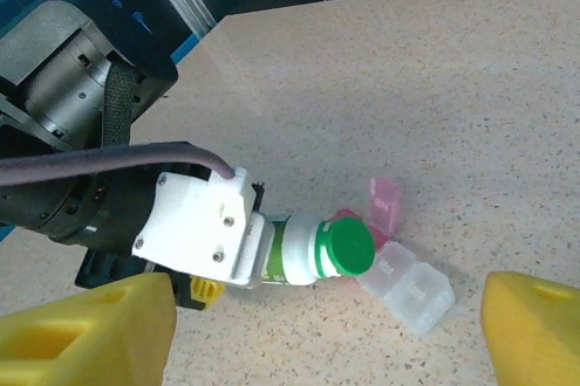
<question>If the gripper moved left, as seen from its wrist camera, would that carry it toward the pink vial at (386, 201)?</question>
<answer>no</answer>
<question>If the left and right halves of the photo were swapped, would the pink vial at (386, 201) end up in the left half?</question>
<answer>yes</answer>
